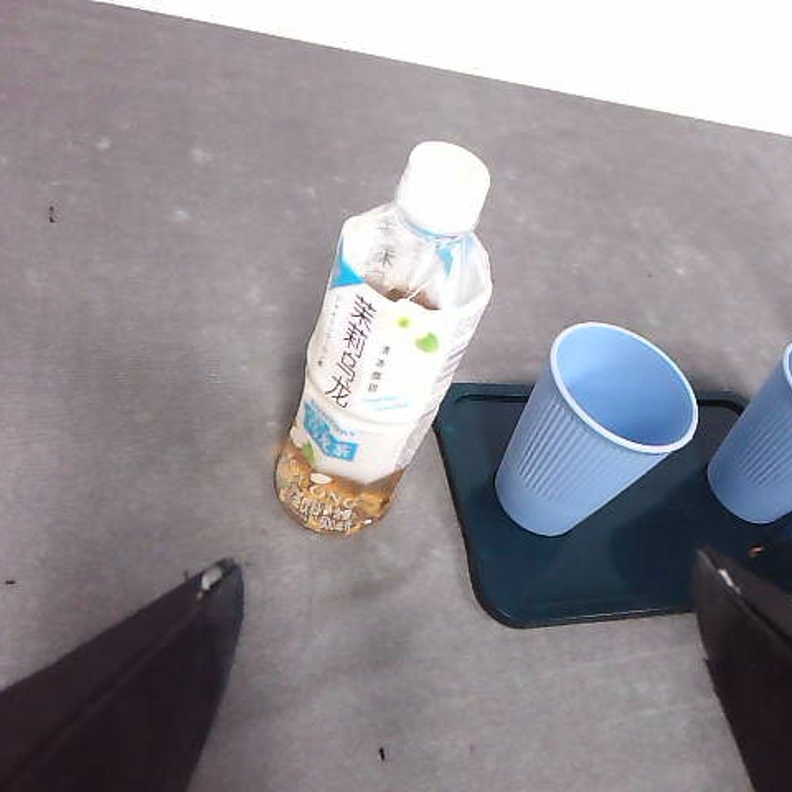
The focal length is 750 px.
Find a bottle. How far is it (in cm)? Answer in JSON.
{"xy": [408, 296], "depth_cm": 27.4}
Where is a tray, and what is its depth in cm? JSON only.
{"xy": [624, 561], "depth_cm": 44.0}
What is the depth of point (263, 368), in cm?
44.0
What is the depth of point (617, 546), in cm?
44.5
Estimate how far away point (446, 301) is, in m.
0.28
